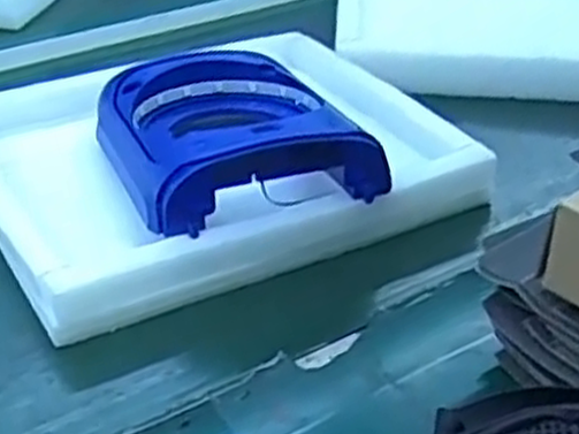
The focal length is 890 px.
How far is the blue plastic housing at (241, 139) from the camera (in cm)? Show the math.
Endpoints: (127, 193), (380, 144)
Actual span ~ 19.0 cm
Span in pixels = sqrt((380 - 127)**2 + (193 - 144)**2) = 258 px
Depth = focal length * actual span / span in pixels = 890 * 19.0 / 258 = 65.5 cm
